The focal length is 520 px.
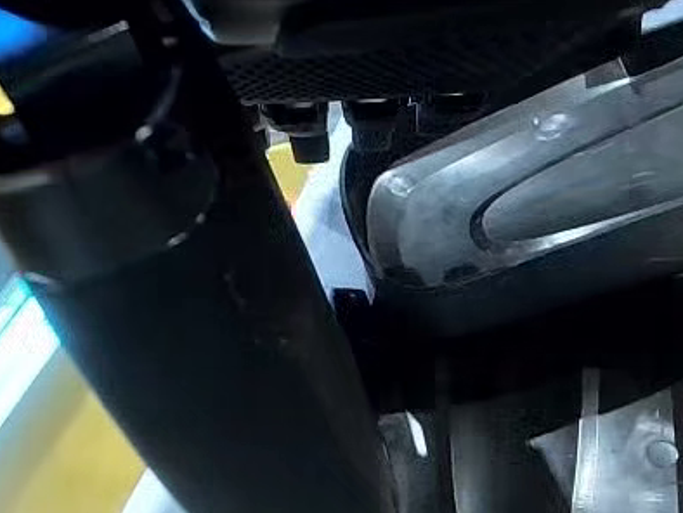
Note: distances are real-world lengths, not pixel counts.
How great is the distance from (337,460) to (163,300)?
0.033 metres

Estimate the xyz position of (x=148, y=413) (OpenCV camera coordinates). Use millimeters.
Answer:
(-23, 18, 60)

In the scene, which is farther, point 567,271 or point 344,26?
point 567,271

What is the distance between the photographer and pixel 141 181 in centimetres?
5.1

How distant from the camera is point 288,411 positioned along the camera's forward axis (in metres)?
0.064

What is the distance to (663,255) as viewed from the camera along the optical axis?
6.87 inches

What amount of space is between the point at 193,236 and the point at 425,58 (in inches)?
1.42

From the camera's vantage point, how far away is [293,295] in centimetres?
6.3

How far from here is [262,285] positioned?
6.0cm

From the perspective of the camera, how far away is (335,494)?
71mm

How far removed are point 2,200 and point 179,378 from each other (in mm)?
25

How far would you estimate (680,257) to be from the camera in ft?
0.579

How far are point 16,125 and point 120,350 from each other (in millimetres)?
25

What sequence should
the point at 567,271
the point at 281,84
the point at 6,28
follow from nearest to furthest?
the point at 6,28
the point at 281,84
the point at 567,271

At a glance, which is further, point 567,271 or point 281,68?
point 567,271

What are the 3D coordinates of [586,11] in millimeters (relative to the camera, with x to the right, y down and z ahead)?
(25, -25, 56)

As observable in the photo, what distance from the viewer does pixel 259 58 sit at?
0.210 feet

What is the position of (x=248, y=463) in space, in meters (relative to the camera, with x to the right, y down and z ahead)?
(-0.012, 0.026, 0.065)

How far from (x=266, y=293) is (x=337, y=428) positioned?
0.022m

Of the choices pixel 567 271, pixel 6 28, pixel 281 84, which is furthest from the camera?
pixel 567 271

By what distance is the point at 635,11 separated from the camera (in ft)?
0.186

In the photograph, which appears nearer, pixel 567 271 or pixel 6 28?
pixel 6 28

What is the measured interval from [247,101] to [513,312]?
129mm
